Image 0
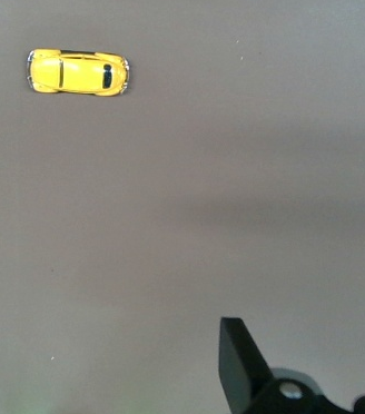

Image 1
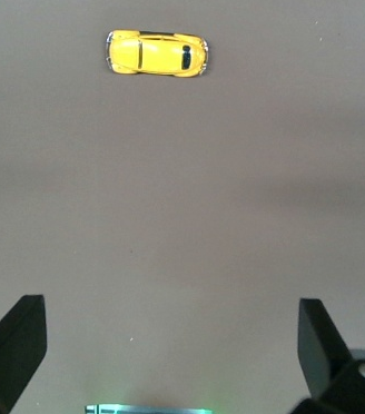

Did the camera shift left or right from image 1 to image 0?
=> right
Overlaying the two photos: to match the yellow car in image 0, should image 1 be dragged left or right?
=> left
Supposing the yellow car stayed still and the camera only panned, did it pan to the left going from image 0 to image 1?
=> yes
